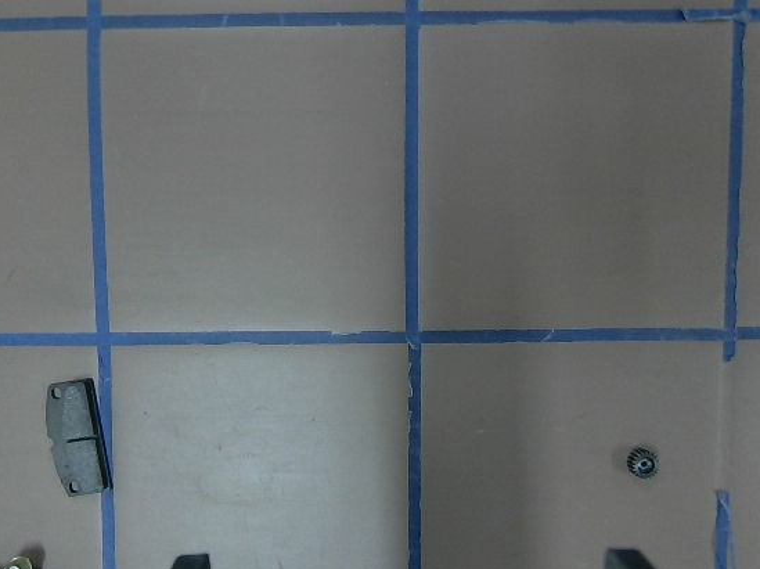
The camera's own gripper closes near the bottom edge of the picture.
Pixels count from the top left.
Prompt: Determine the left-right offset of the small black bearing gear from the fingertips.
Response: Right: 8 in.

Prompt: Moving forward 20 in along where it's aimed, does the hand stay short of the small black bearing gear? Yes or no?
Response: No.

